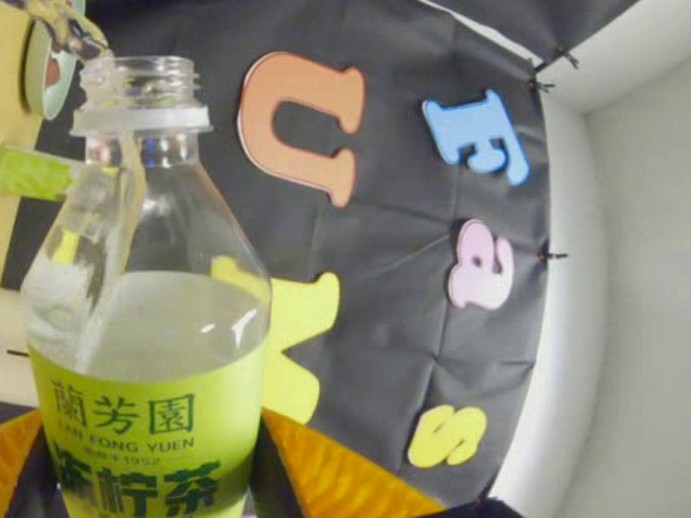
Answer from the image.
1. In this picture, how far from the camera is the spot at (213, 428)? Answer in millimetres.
102 millimetres, roughly.
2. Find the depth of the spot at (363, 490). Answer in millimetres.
Somewhere near 103 millimetres.
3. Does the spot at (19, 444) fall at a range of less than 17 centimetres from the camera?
Yes
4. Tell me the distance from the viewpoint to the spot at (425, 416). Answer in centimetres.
Roughly 104.2 centimetres.
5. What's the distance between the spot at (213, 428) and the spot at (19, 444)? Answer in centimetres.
They're about 5.5 centimetres apart.
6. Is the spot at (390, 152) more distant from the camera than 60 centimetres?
Yes
